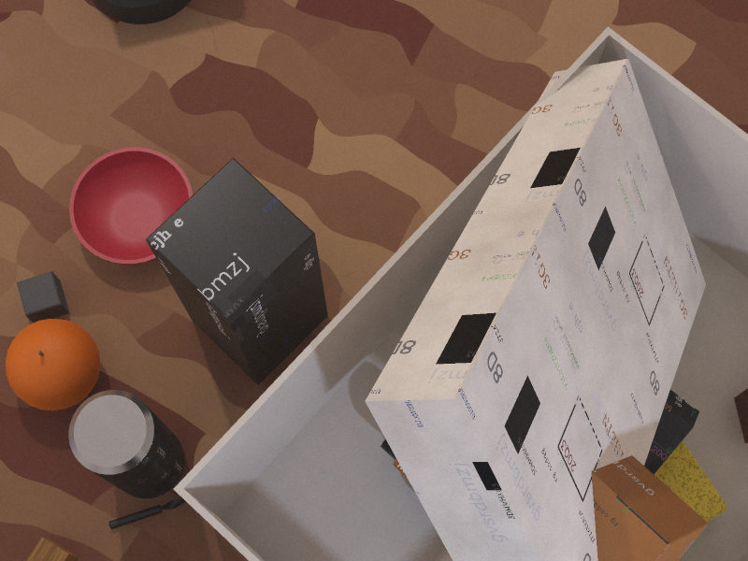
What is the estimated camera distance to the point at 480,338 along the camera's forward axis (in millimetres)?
607

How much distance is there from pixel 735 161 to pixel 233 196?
1.074 feet

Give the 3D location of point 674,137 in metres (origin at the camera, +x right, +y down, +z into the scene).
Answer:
(0.204, -0.097, 0.843)

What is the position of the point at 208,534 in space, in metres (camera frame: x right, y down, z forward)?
(-0.117, 0.180, 0.879)

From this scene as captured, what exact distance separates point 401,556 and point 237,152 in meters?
0.331

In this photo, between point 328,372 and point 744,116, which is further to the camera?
point 744,116

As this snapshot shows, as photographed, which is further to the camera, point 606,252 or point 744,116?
point 744,116

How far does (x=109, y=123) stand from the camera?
0.969m

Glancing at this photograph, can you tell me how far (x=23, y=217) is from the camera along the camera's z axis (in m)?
0.947

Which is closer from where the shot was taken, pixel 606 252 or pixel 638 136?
pixel 606 252

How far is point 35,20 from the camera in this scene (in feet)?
3.265

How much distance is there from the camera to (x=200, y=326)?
35.64 inches

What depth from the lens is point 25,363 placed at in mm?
855

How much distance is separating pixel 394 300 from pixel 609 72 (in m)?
0.206

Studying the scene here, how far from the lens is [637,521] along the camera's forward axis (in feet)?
2.232

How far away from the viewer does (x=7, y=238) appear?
0.942 meters

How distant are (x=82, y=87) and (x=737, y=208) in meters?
0.506
